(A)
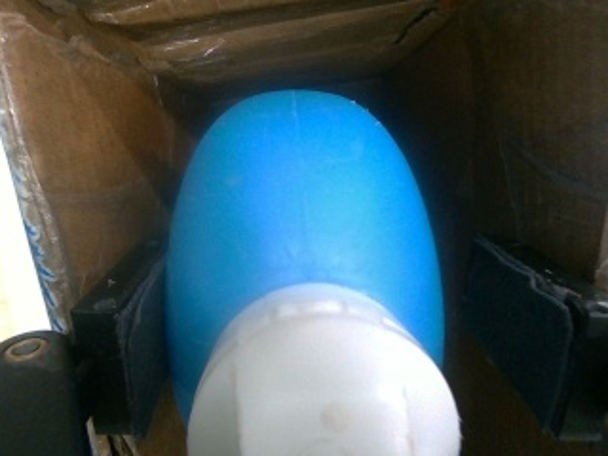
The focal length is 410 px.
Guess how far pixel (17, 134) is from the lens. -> 6.3 cm
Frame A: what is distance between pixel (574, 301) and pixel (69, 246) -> 8.4 cm
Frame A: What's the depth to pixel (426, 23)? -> 12.7 cm
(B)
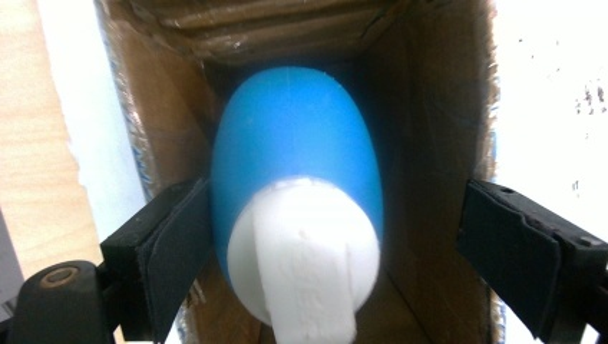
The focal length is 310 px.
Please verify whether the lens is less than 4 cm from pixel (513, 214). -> no
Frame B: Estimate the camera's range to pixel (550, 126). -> 26.3 cm
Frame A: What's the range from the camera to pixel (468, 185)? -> 11.7 cm
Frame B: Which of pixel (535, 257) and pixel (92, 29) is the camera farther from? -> pixel (92, 29)
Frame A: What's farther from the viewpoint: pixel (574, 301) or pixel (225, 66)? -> pixel (225, 66)
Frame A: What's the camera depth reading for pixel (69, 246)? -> 7.0 cm
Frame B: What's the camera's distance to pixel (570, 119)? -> 26.4 cm
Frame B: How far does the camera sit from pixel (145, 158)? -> 8.6 cm
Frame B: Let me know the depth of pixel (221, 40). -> 13.5 cm
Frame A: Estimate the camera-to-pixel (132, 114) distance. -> 10.4 cm
